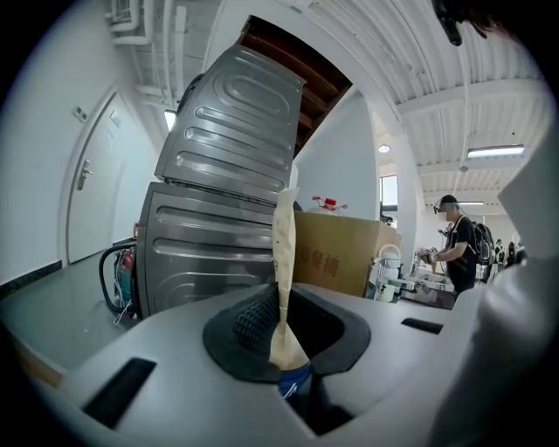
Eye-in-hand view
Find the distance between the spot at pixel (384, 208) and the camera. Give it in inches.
Approximately 198.0 inches.
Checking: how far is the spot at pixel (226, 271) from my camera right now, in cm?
Approximately 41.7 centimetres.
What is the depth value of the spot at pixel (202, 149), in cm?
Approximately 35.7 centimetres.
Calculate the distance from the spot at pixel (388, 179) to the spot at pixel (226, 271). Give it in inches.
Approximately 276.1 inches.
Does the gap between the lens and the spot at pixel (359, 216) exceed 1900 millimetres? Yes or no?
No.
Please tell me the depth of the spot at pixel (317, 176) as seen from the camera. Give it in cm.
Approximately 154.1 centimetres.
